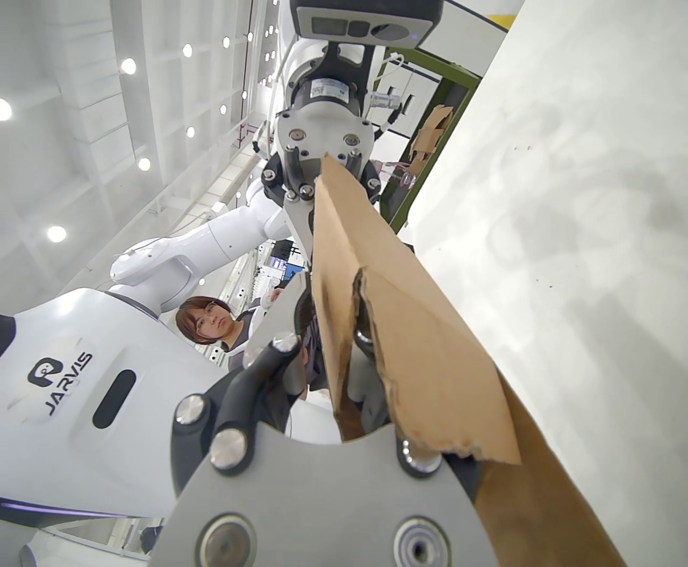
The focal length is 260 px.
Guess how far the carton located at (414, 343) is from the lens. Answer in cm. ~7.3 cm
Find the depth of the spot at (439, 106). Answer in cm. ~90.2 cm
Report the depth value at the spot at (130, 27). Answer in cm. ~350.2 cm
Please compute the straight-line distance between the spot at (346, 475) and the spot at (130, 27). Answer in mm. ~5892 mm
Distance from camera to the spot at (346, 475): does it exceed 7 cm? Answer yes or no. No
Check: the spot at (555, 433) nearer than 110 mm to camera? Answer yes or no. No
